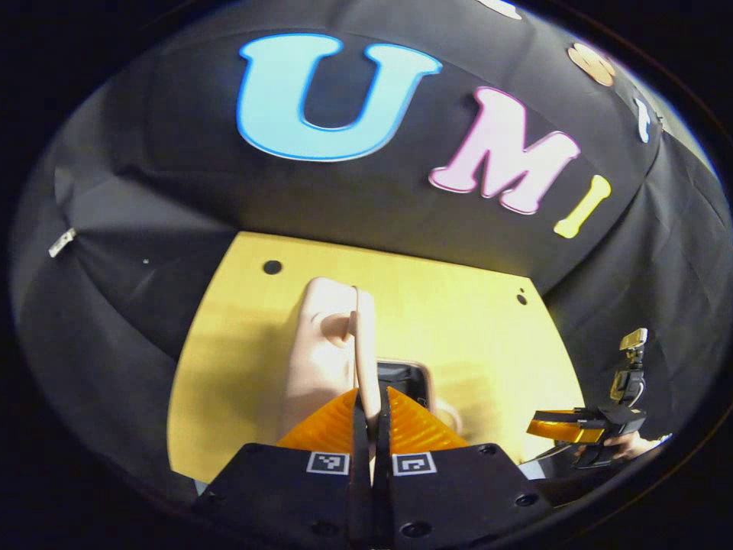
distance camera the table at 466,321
Maybe 26.2 inches.
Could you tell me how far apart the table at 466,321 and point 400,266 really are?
Around 10.9 inches.
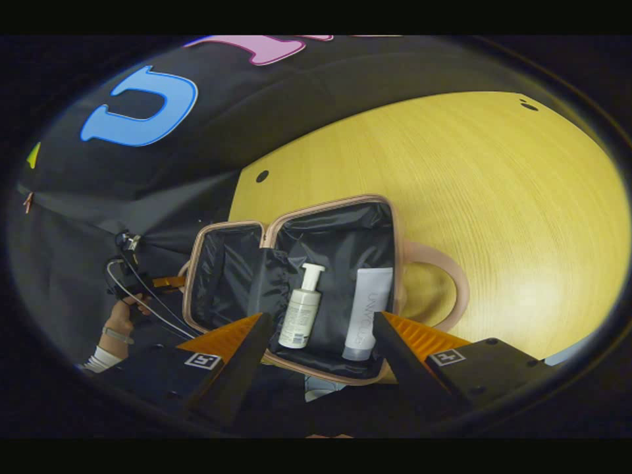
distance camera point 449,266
Maybe 7.2 inches.
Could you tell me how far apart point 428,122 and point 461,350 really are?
Around 18.5 inches.
